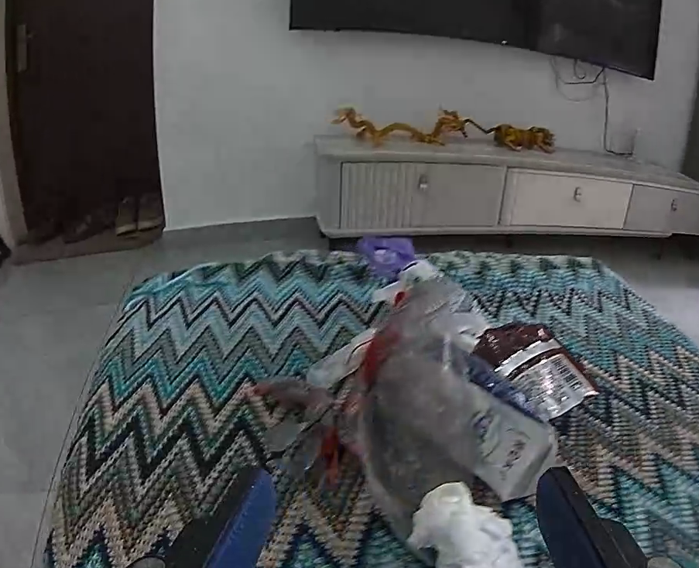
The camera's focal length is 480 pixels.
- Need depth of the crumpled white tissue at (466, 545) from the camera.
- 206 millimeters
- Need depth of the purple scrap at (385, 253) from the camera.
- 429 millimeters
- Need depth of the teal zigzag cloth at (685, 479) from the camera.
- 264 millimeters
- Need depth of the spot at (431, 360) from the camera.
- 300 millimeters
